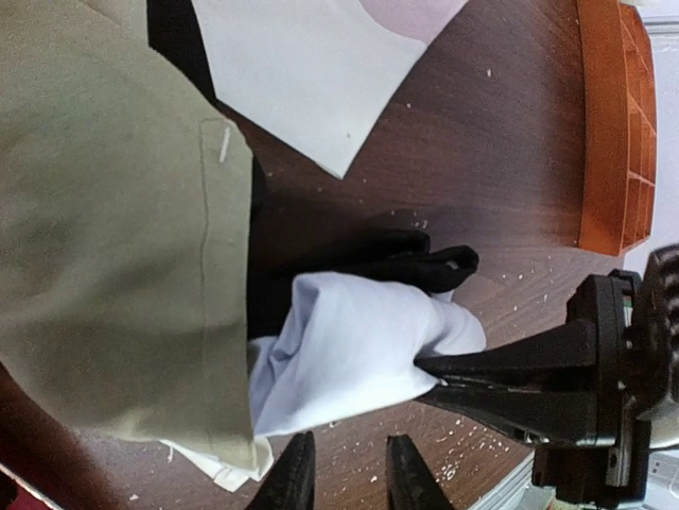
The orange wooden divided tray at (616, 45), left of the hand or right of it? Right, judging by the image.
Looking down the gripper's axis, how far ahead of the tips is the white cloth at (337, 363)? Roughly 0.8 in ahead of the tips.
With 20 in more along my pointing direction, would I still be short of the orange wooden divided tray? Nope.
As the gripper's camera sees it, which way, up or down, to aim at the white cloth at (337, 363)? Up, in the image.
